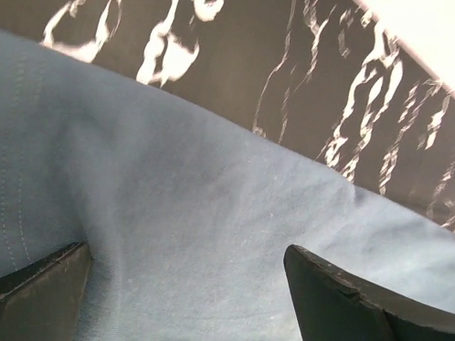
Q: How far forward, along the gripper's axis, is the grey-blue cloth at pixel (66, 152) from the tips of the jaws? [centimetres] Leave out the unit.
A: 2.1
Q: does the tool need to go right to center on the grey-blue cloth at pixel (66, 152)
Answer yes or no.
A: no
